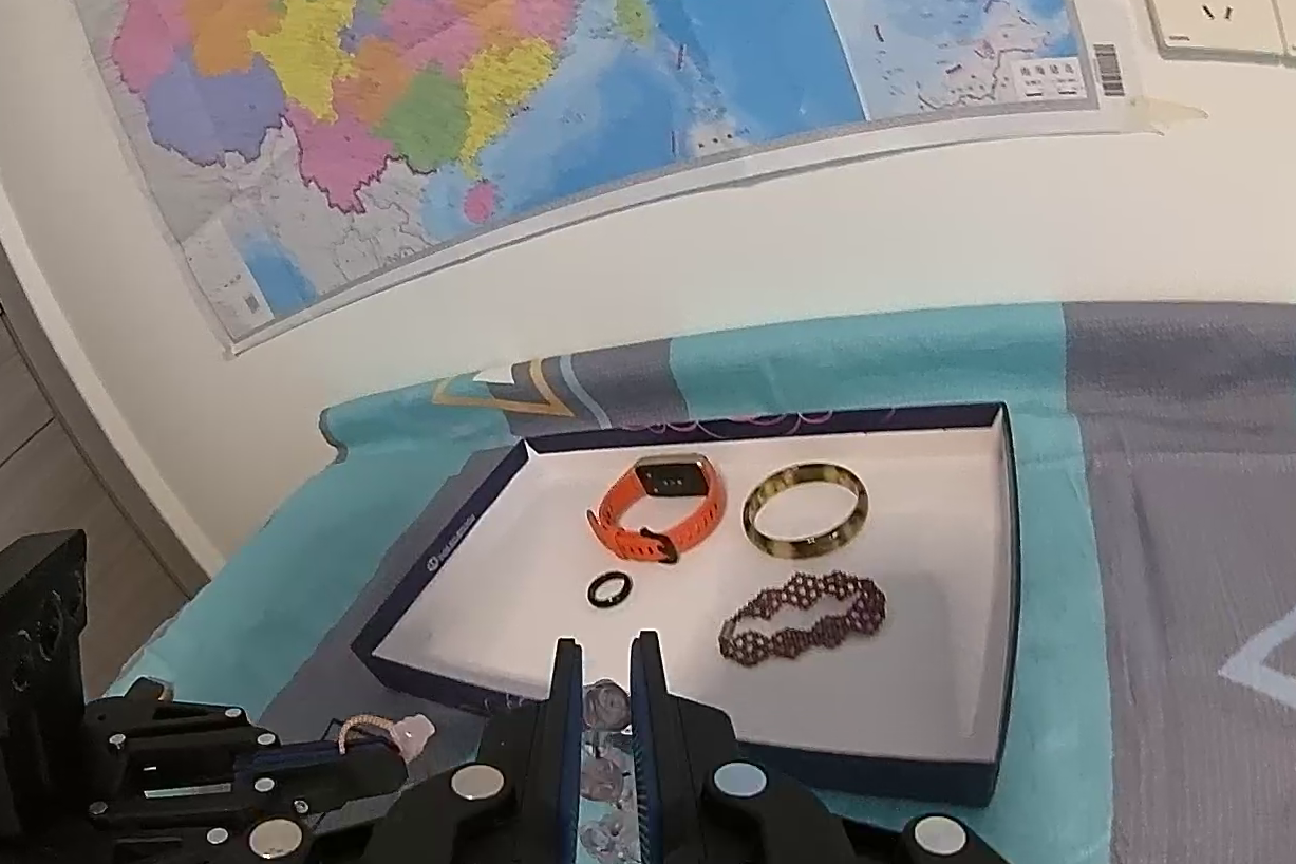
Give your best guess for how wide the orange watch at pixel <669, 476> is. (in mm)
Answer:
Approximately 69 mm.
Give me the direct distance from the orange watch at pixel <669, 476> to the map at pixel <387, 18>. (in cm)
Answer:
Approximately 38.7 cm.
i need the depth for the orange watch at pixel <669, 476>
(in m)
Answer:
Approximately 0.351 m.
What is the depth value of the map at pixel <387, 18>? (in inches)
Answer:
Approximately 14.0 in.
